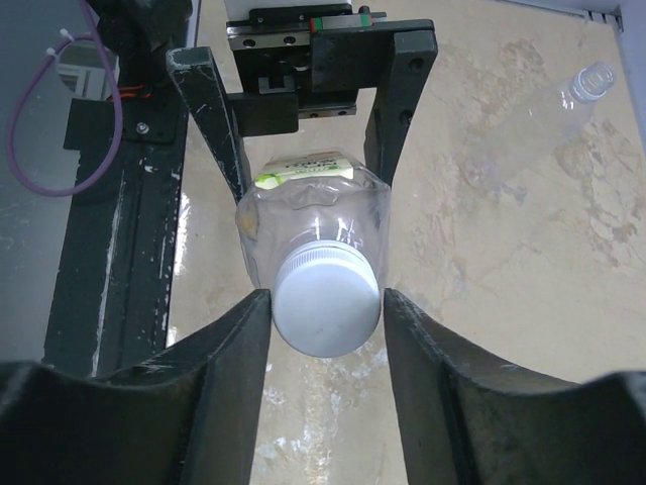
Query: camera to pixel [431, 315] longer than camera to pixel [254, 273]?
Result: yes
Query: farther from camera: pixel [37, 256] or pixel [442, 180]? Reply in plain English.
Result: Farther: pixel [442, 180]
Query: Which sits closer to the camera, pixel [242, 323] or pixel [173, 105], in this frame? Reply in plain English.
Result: Going with pixel [242, 323].
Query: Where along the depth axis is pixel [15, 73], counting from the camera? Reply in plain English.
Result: I'd estimate 45.2cm.
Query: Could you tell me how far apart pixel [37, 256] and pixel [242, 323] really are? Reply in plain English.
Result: That's roughly 41.1cm.
